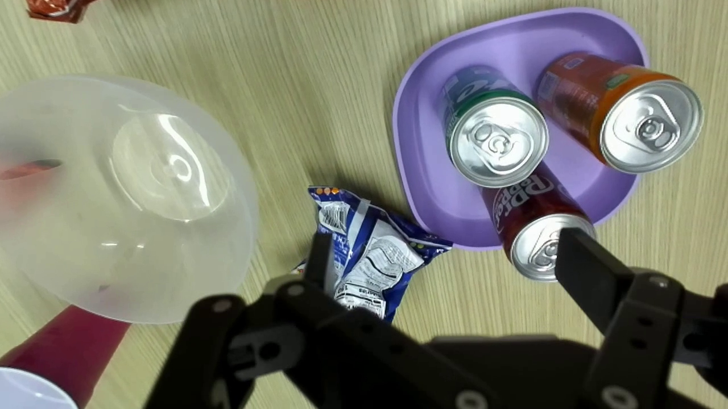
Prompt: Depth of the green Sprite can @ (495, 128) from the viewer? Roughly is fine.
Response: ~0.24 metres

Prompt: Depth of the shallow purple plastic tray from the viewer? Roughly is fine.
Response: ~0.36 metres

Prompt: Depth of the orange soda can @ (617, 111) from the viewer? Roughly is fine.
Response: ~0.23 metres

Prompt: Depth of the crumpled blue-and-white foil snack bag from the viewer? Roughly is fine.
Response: ~0.33 metres

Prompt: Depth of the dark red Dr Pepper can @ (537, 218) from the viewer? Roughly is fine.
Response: ~0.26 metres

